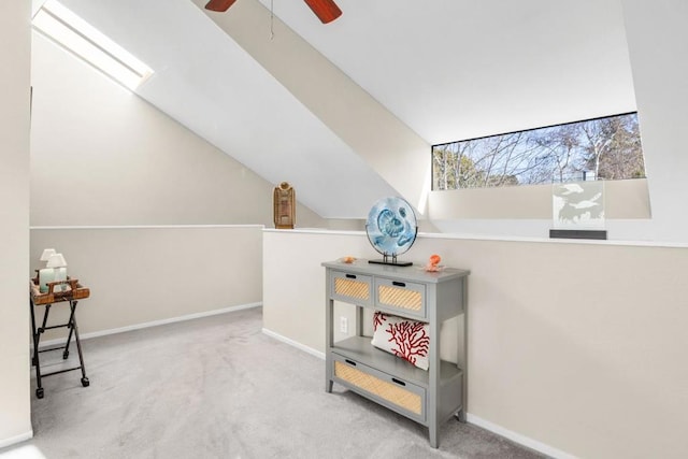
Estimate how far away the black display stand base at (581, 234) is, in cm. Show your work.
Edge pixels: (549, 234), (607, 235)
Actual size ≈ 27.7 cm
Size in pixels = sqrt((607 - 549)^2 + (235 - 234)^2) = 58 px
Focal length ≈ 380 px
Distance = focal length * actual size / size in pixels = 380 * 27.7 / 58 = 181.5 cm
